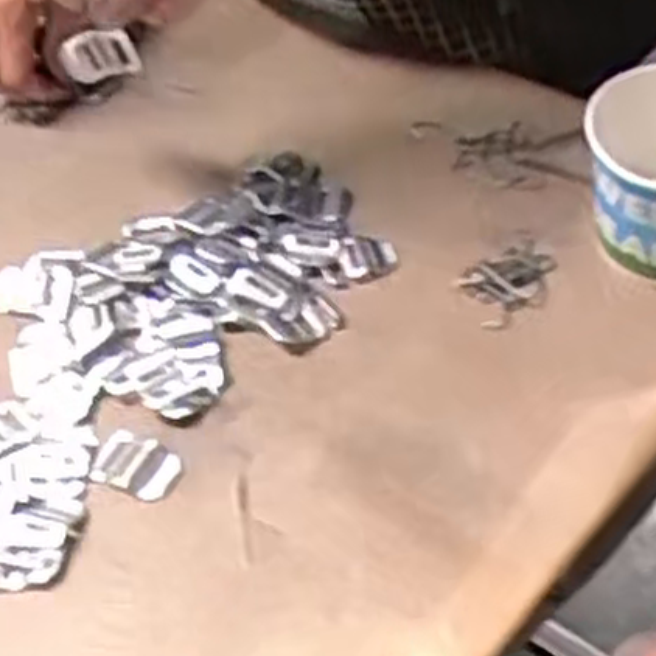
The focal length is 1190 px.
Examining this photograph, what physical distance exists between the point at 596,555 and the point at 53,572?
0.790 ft

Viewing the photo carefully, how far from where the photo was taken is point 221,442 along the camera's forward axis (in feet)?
1.872

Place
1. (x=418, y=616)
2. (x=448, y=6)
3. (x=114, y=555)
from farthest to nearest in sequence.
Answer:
(x=448, y=6)
(x=114, y=555)
(x=418, y=616)

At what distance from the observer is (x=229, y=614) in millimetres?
504

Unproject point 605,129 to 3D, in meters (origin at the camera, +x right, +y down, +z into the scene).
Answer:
(0.138, -0.098, 0.589)

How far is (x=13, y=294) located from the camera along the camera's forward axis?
0.648 m

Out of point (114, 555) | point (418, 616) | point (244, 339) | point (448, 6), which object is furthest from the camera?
point (448, 6)

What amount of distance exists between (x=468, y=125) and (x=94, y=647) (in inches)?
14.26

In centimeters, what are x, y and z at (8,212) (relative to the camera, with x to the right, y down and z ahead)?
(-18.2, -6.6, 70.4)

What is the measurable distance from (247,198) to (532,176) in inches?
6.22

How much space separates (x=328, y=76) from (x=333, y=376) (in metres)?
0.240

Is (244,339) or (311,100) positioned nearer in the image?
(244,339)

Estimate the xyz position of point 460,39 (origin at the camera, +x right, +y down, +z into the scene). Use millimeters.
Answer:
(81, -174, 729)

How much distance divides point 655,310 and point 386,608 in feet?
0.679

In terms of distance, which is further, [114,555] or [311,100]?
[311,100]

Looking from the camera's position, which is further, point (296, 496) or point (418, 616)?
point (296, 496)

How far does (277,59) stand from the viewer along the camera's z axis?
76.3cm

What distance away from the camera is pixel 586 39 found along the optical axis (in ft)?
2.593

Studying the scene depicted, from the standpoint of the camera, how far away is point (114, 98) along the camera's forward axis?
2.394ft

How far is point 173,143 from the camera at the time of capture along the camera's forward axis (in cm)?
70.2

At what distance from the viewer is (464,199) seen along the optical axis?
657 mm

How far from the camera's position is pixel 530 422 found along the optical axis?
545mm

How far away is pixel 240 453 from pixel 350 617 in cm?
10.7
